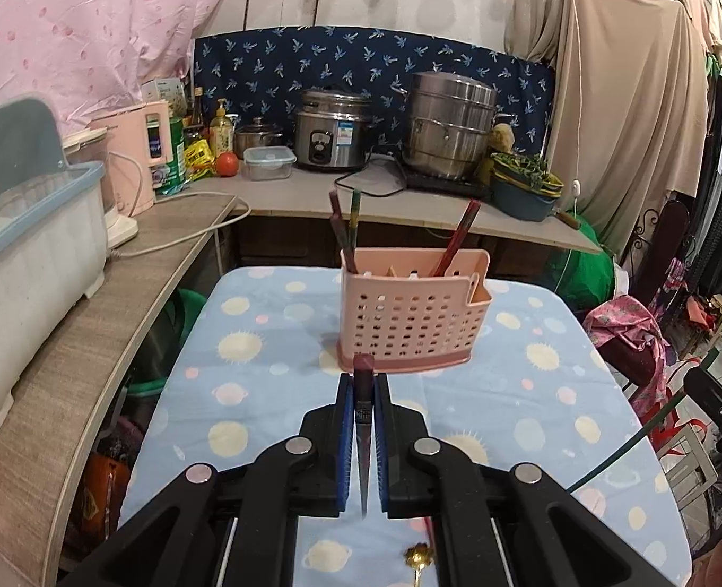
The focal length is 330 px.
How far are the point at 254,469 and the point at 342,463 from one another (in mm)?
22

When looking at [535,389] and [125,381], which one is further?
[125,381]

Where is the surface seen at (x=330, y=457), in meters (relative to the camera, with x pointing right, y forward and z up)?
(-0.008, 0.074, -0.041)

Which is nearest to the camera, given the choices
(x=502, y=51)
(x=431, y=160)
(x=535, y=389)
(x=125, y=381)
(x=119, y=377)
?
(x=119, y=377)

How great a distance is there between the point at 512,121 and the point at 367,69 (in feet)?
1.986

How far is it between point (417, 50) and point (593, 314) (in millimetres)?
1161

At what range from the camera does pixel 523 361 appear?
17.56 inches

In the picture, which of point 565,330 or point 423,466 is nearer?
point 423,466

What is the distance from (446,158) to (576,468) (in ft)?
2.816

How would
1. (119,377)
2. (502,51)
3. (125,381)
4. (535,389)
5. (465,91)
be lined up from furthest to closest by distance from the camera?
1. (502,51)
2. (465,91)
3. (125,381)
4. (535,389)
5. (119,377)

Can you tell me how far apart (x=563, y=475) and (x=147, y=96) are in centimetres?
140.0

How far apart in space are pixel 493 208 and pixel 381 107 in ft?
1.950

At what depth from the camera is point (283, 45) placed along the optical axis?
935 millimetres

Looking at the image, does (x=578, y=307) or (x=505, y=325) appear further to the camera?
(x=578, y=307)

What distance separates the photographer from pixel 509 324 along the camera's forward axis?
51.8 cm

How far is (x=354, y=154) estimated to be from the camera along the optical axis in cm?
97.6

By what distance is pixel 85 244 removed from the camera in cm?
31.7

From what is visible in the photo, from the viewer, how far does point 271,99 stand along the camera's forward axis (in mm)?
1086

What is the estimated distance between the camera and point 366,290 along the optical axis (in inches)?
13.44

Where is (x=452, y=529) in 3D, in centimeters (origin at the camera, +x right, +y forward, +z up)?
(1.7, 4.6, -4.3)

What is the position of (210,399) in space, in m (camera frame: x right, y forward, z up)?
(-0.183, 0.350, -0.128)

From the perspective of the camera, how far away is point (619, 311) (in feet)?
3.092

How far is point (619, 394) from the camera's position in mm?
392
